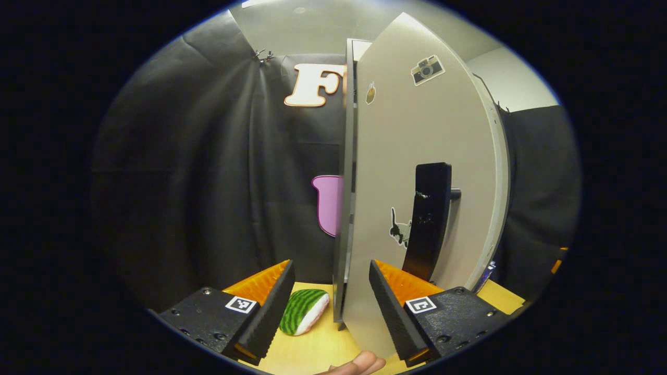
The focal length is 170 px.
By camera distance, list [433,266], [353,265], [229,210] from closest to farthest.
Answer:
1. [433,266]
2. [353,265]
3. [229,210]

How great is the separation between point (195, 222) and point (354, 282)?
455mm

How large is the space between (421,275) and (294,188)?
1.992 feet

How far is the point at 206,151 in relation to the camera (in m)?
0.384

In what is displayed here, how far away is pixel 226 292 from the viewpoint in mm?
63

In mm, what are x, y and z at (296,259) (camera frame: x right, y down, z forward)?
(-172, 359, 696)

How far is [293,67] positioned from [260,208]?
75.9 cm

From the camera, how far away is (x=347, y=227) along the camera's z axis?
11.87 inches

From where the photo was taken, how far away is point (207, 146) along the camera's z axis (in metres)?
0.387

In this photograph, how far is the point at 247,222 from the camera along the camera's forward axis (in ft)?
1.883

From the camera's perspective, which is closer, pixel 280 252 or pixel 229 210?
pixel 229 210

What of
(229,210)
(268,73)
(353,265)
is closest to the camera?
(353,265)

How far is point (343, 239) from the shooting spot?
0.303m

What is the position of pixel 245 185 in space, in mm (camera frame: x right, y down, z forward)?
(-336, -21, 575)

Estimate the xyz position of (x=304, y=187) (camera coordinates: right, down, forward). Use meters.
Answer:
(-0.116, -0.015, 0.656)

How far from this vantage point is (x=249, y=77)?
0.508 m

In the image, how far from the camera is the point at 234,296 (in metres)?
0.061

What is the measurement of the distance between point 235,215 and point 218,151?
0.868ft

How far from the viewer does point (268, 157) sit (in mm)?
629

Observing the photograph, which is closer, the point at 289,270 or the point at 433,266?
the point at 433,266

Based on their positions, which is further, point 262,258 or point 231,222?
point 262,258

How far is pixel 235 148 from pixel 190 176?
0.759ft

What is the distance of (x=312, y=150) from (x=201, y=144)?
41.3 cm
